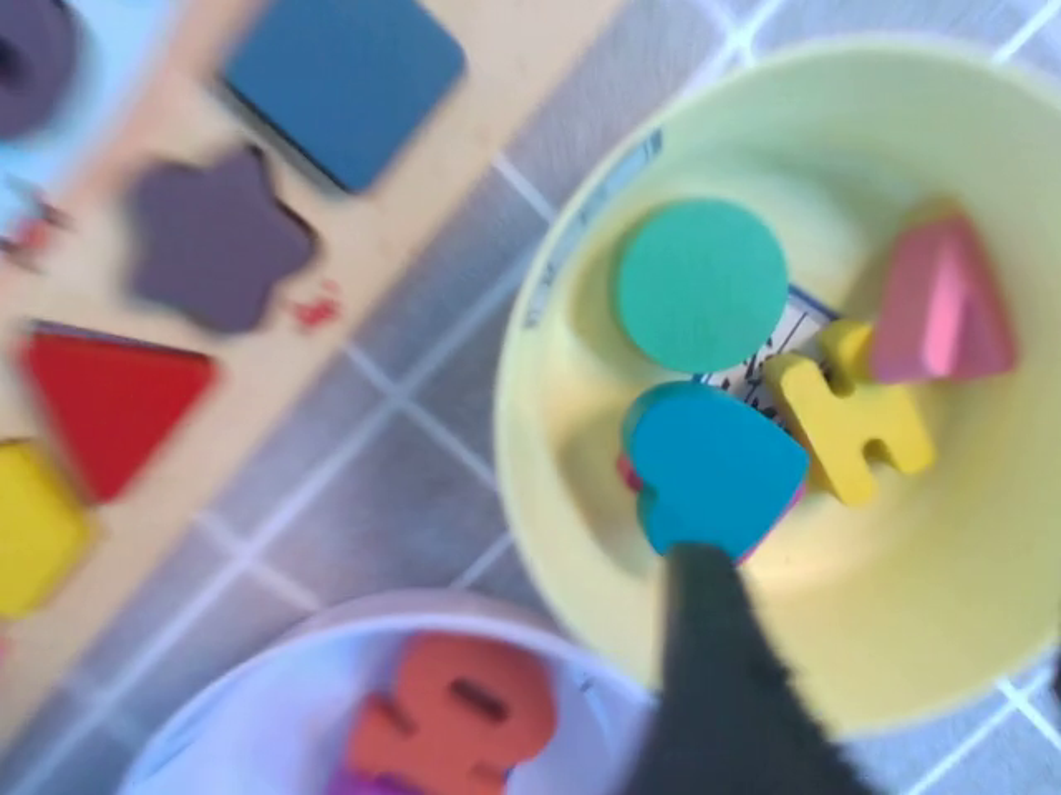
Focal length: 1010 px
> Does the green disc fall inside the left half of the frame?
No.
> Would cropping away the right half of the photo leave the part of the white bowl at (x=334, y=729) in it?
Yes.
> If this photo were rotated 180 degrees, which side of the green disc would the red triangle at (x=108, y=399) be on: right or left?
Right.
